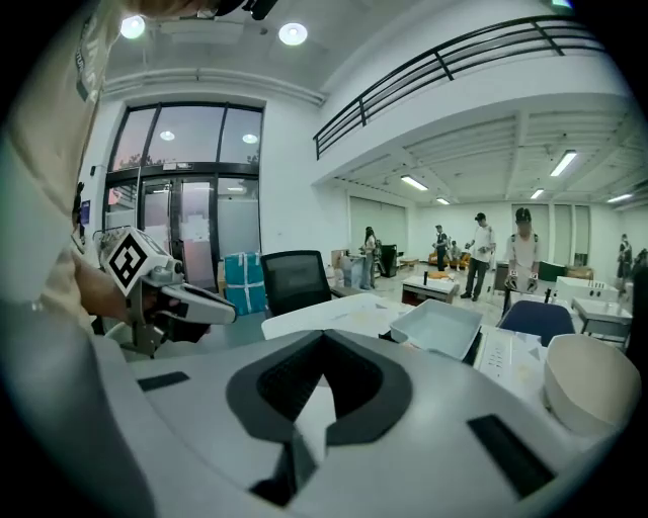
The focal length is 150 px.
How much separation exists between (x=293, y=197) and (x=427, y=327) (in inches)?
134.75

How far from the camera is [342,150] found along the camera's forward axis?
7.812 feet

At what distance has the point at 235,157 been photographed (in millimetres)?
2713

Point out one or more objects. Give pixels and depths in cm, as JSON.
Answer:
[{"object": "pan", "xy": [437, 329], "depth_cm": 31.6}]

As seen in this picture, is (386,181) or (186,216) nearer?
(186,216)

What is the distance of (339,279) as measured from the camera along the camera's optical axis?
381.9cm

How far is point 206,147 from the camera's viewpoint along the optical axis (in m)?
2.335

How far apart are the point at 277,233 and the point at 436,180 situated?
13.655 feet

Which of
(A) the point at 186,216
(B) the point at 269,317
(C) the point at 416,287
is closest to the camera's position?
(B) the point at 269,317

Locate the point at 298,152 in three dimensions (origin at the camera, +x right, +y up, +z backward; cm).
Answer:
(-60.5, 245.4, -318.7)

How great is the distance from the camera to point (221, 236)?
2.827m

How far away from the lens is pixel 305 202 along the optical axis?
11.224ft

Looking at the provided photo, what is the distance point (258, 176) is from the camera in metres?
3.031

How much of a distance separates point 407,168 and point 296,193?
2574 mm

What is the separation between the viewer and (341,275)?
3.850m

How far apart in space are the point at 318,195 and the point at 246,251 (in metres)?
2.121

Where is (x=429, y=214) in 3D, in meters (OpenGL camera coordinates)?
(3.980, 1.537, -4.972)

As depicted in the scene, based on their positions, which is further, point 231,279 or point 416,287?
point 231,279
